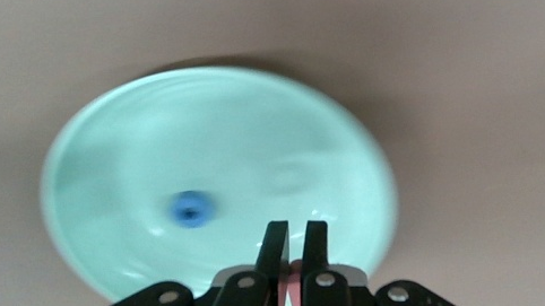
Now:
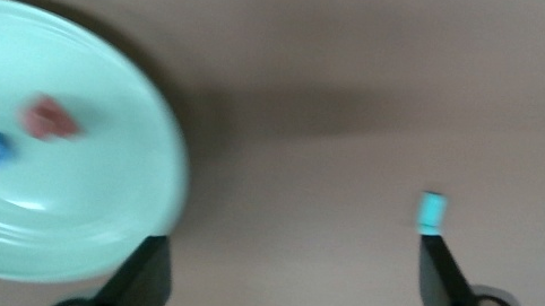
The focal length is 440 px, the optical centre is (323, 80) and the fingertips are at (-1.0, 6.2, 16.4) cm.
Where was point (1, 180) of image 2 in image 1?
[205, 237]
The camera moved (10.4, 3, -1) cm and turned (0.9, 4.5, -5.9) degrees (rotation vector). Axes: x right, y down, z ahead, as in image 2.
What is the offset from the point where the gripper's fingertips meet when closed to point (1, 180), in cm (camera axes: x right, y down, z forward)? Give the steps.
Same point in image 1: (205, 237)
Lens distortion: small
Corrected for the turn = (205, 237) rotated by (-0.9, -4.5, 5.9) degrees = (150, 234)
Shift in x = 150 − 1 = 149 px
Pixels from centre = 150 − 323 = -173 px
Depth = (focal length × move right − pixels from centre × move ahead) ÷ shift = (440 × 10.4 − (-173) × (-1)) ÷ 149 = (4576 − 173) ÷ 149 = 4403 ÷ 149 = 29.6 cm
Right of the camera ≈ -21.9 cm
Down from the camera ≈ 6.8 cm
Offset = (right, down, depth) − fingertips = (-21.9, 6.8, 29.6) − (-1.0, 6.2, 16.4) = (-20.9, 0.6, 13.2) cm
Is that point where the fingertips would close? no
